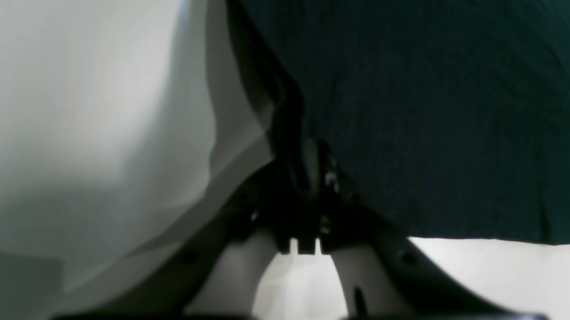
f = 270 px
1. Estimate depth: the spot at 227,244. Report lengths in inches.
2.6
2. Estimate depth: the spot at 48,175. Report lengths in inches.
3.8
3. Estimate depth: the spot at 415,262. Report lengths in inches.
2.3
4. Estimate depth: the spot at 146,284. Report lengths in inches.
2.2
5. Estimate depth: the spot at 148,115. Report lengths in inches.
4.1
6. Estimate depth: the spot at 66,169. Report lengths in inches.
3.8
